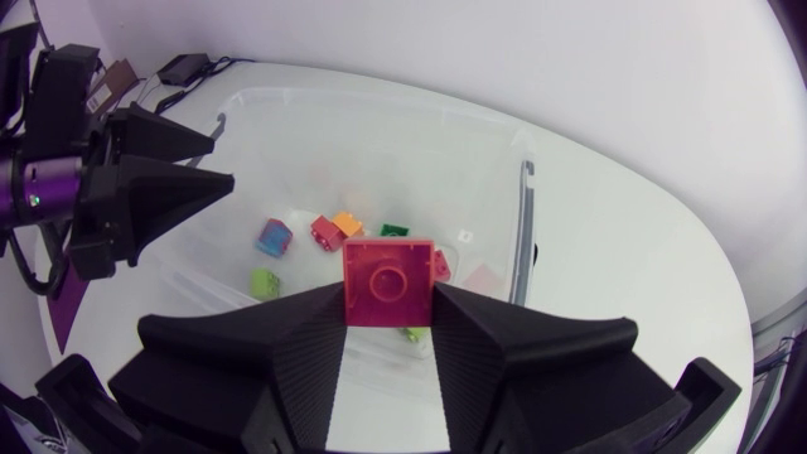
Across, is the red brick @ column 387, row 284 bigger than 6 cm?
no

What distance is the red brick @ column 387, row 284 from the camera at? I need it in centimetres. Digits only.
9.7

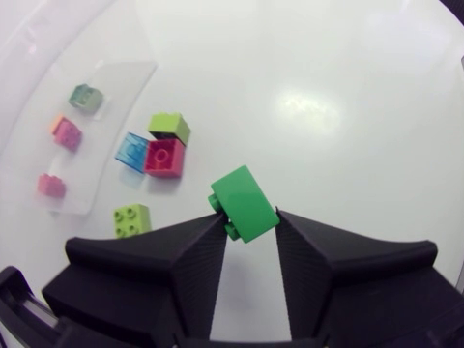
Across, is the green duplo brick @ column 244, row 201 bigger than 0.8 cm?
yes

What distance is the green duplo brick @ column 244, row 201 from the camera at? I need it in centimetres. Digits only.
9.1

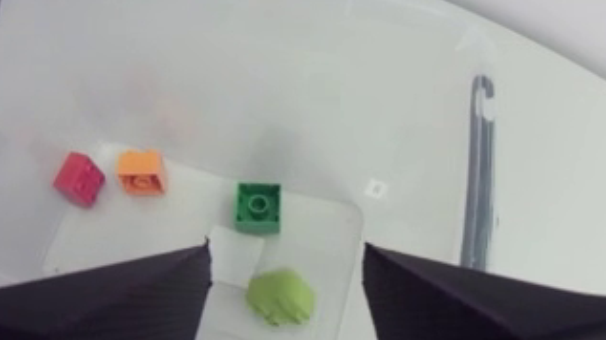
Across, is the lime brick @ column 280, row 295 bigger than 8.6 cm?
no

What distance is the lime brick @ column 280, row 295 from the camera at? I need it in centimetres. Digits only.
26.0

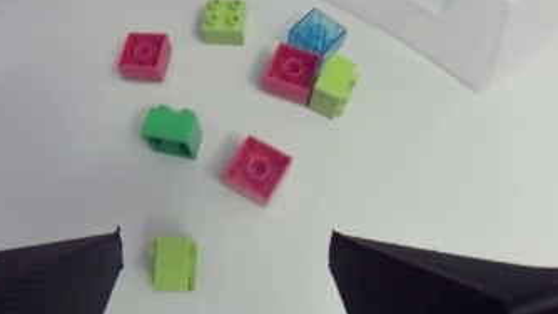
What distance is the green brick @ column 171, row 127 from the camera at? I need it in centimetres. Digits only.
23.4

